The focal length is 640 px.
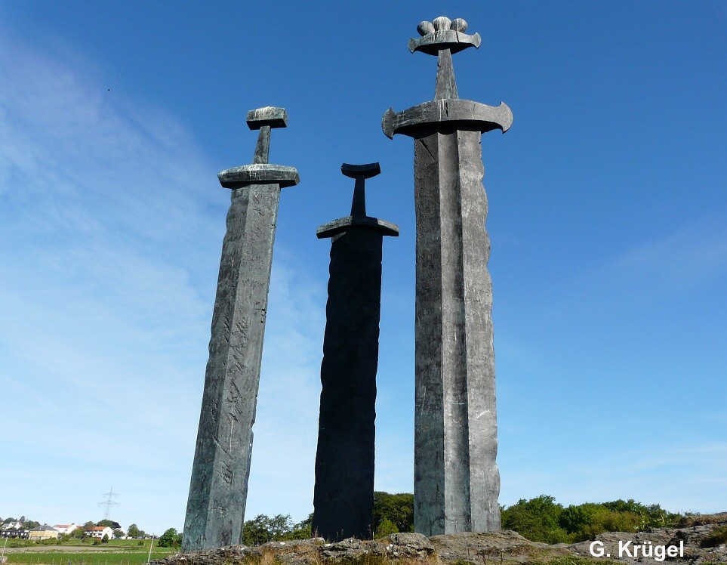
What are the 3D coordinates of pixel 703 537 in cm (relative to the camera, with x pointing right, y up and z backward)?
(306, -229, -577)

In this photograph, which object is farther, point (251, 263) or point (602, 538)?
point (251, 263)

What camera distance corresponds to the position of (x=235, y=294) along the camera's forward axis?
8.38m

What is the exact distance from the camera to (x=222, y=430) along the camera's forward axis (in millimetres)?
7680

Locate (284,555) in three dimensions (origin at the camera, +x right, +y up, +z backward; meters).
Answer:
(-0.69, -2.39, -5.62)

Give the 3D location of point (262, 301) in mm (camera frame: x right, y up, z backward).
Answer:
(-1322, -242, -8383)

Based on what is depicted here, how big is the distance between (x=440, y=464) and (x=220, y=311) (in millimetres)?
3470

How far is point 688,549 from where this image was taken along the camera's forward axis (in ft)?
18.6

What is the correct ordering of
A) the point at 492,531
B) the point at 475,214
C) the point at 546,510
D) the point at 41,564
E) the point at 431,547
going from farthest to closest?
the point at 546,510, the point at 41,564, the point at 475,214, the point at 492,531, the point at 431,547

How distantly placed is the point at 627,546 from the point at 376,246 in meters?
6.61

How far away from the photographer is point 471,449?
695cm

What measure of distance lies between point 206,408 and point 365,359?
3.37 metres

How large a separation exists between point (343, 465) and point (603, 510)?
18.9 metres

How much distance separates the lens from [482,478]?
22.6 feet

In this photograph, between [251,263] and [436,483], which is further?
[251,263]

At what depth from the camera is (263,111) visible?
9.59 m

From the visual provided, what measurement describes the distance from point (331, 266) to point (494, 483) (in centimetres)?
550

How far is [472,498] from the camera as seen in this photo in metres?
6.78

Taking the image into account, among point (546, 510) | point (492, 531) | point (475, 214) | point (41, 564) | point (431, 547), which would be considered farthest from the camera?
point (546, 510)

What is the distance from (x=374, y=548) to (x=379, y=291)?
20.2 feet

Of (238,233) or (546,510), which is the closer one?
(238,233)

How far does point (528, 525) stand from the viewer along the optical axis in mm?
24391

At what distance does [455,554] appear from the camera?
5676 millimetres
